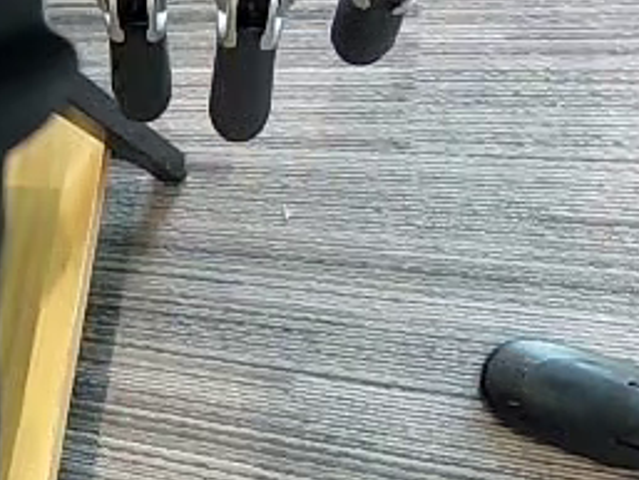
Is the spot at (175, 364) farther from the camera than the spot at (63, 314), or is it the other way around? The spot at (175, 364)
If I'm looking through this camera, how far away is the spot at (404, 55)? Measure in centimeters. Approximately 60.1 centimetres
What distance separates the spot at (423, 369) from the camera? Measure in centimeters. Approximately 57.2 centimetres
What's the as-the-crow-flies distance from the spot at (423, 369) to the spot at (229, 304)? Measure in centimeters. Approximately 15.1 centimetres
